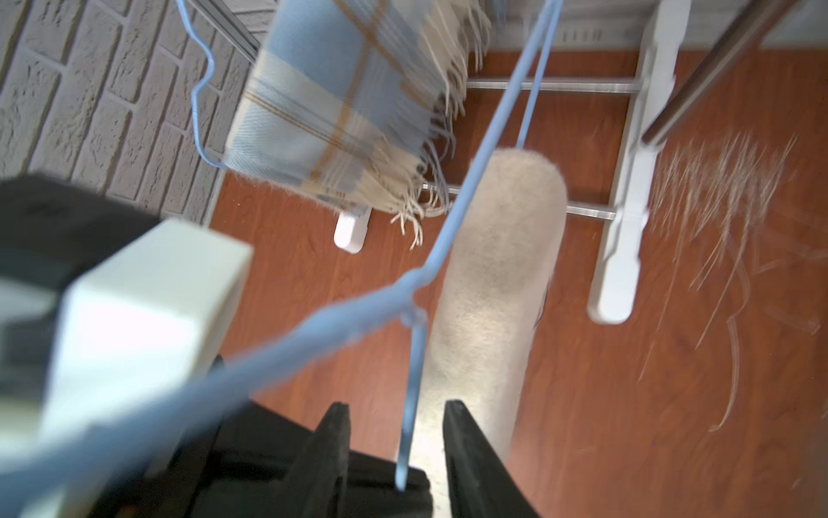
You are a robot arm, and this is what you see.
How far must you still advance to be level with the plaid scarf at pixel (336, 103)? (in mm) Still 237 mm.
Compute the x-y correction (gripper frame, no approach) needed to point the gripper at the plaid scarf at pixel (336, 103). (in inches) You'd move 2.4 in left and 3.3 in up.
